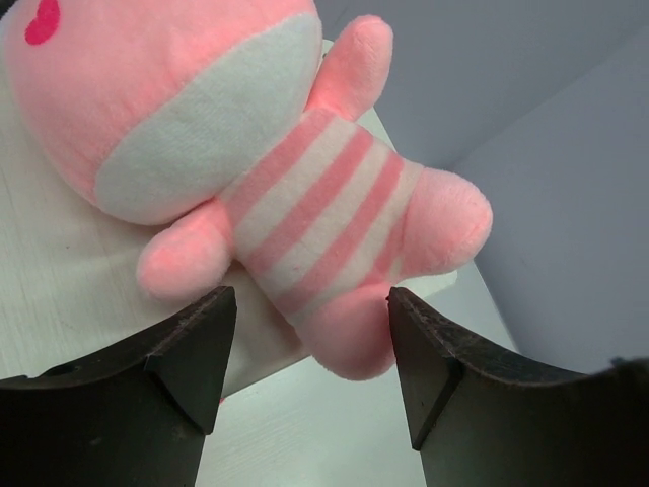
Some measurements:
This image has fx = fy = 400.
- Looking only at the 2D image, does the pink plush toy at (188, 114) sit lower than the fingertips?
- No.
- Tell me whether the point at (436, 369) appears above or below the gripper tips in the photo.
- The point at (436, 369) appears below the gripper tips in the photo.
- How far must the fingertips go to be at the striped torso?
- 30 millimetres in a straight line.
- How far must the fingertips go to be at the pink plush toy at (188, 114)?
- 74 millimetres in a straight line.
